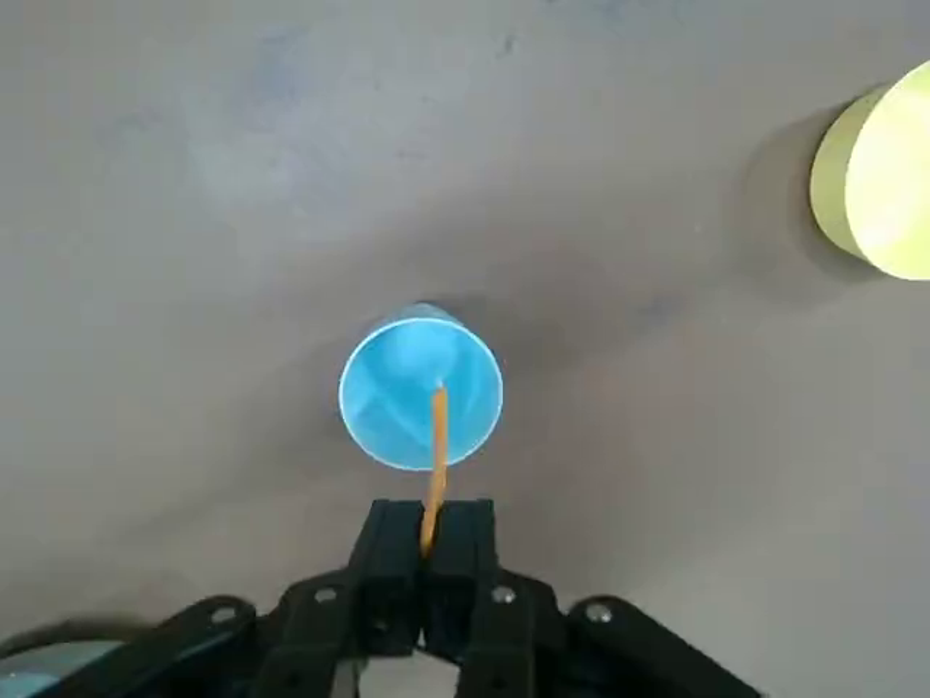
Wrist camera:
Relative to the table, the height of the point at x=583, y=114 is 0cm.
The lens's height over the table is 33cm.
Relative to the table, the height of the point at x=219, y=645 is 25cm.
